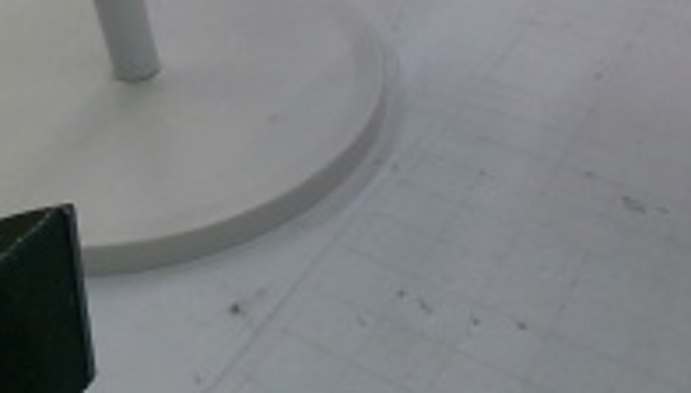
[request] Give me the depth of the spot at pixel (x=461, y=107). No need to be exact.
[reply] Roughly 0.32 m.
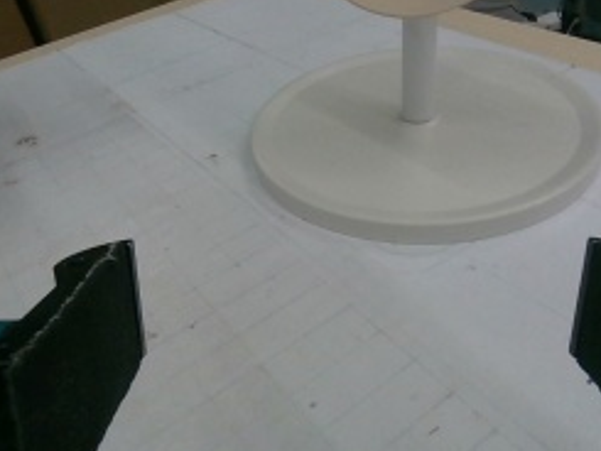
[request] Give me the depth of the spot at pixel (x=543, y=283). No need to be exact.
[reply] Roughly 0.23 m.
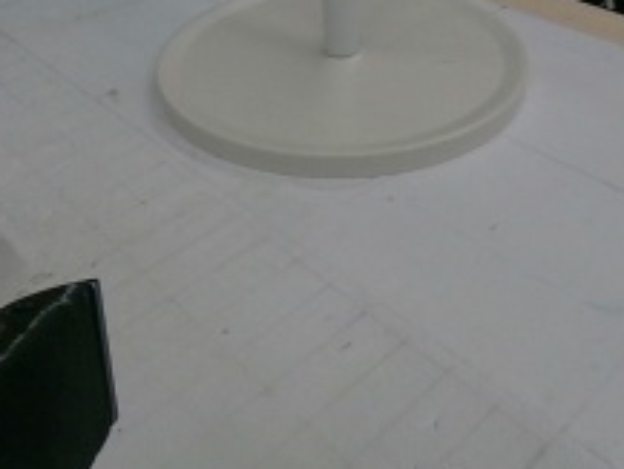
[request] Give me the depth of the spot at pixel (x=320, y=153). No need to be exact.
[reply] Roughly 0.29 m.
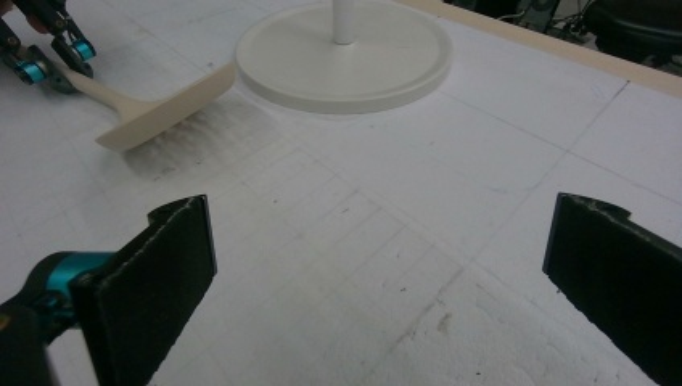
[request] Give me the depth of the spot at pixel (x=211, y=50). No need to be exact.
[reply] Roughly 0.36 m.
